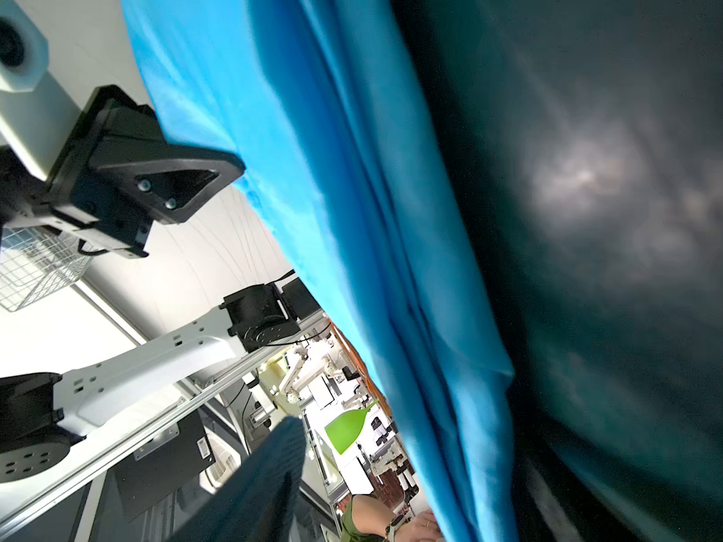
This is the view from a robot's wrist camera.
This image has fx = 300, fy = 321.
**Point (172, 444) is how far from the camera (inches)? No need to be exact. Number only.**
40

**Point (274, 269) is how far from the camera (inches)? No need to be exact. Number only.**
32

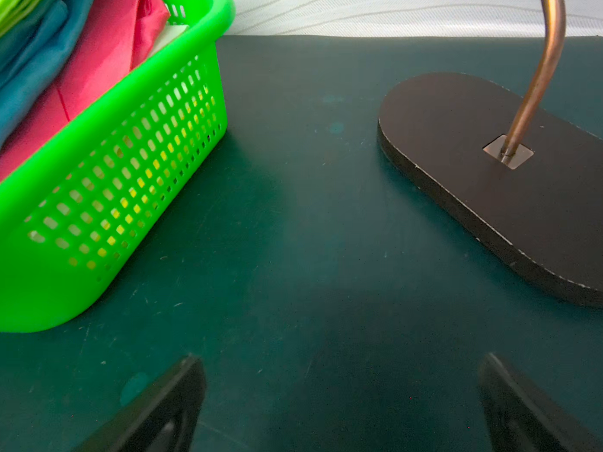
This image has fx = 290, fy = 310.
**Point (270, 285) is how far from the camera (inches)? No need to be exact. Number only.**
7

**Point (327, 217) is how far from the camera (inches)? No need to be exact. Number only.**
8

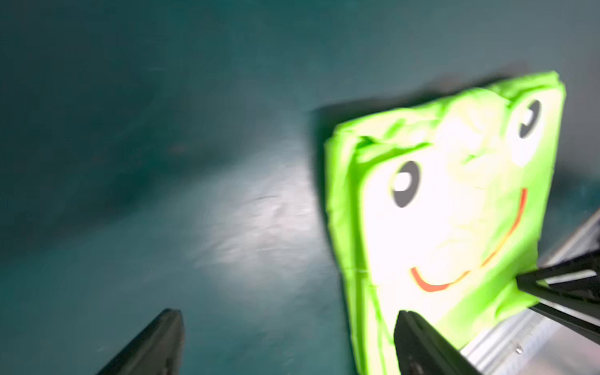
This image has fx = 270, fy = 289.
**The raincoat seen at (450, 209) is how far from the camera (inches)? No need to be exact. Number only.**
8

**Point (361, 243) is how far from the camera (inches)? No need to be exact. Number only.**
6

